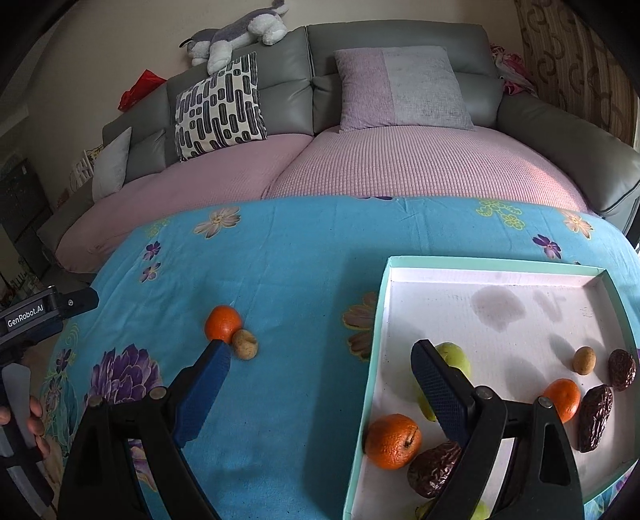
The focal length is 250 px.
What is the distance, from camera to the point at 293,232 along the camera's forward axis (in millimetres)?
316

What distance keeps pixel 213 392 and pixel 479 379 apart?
181mm

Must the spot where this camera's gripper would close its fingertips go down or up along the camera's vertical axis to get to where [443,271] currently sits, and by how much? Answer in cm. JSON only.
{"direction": "up", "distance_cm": 4.0}

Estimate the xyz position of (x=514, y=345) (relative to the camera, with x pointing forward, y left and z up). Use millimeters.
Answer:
(155, -168, -60)

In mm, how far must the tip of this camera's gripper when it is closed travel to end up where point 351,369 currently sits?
70

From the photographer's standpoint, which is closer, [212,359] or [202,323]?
[212,359]

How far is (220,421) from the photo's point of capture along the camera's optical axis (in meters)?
0.16

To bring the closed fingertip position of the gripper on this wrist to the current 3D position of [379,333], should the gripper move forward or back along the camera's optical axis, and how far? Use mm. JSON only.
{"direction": "forward", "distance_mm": 38}

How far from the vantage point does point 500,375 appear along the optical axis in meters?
0.14

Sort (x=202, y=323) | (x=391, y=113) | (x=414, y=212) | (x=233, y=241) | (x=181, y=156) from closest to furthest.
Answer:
(x=202, y=323), (x=414, y=212), (x=233, y=241), (x=391, y=113), (x=181, y=156)

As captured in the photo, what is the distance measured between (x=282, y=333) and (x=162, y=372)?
0.452ft

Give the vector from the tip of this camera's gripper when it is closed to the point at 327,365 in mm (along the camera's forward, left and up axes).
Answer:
(60, -6, -36)

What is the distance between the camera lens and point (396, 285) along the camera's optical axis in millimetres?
226

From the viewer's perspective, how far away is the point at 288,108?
2.526 ft

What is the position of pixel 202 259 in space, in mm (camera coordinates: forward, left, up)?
(318, 165, 22)

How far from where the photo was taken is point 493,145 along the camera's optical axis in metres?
0.42

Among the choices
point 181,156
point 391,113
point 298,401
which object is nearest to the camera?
point 298,401

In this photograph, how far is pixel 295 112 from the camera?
0.78 metres

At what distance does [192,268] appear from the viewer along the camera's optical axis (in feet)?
1.01

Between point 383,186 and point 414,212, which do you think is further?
point 383,186

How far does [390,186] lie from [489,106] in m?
0.71

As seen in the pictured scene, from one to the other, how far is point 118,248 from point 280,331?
1.525 ft

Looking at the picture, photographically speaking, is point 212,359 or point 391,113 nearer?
point 212,359

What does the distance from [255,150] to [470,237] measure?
0.66 metres

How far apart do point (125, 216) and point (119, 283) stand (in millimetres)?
457

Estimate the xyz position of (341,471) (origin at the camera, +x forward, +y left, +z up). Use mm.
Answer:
(127, -15, -134)

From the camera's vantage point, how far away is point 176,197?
1.775ft
